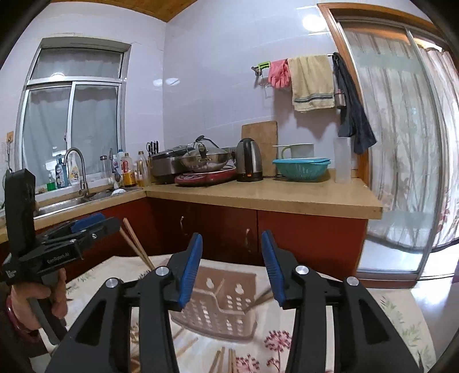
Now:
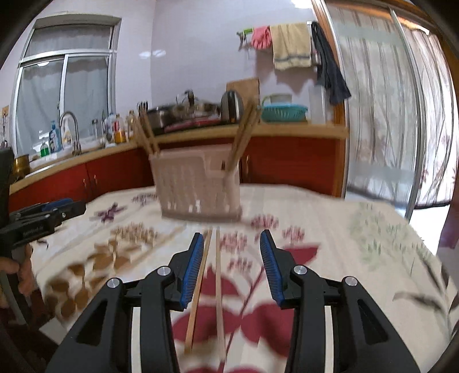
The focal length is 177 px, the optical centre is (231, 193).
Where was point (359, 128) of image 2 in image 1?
[381, 173]
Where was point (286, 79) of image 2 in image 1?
[307, 123]
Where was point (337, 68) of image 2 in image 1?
[362, 110]
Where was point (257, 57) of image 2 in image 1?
[275, 95]
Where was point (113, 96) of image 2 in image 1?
[122, 131]
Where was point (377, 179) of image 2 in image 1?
[397, 226]
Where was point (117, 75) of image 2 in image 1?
[126, 107]
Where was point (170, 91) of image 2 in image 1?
[182, 129]
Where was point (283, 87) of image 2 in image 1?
[303, 131]
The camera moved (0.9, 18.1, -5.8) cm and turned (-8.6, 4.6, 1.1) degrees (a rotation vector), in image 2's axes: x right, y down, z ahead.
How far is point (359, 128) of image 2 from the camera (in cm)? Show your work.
Same point in image 1: (381, 173)
Lens distortion: too large to triangulate
Estimated depth: about 97.2 cm
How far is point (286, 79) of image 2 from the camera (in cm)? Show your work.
Same point in image 1: (307, 123)
Lens distortion: too large to triangulate
Estimated depth: about 93.6 cm
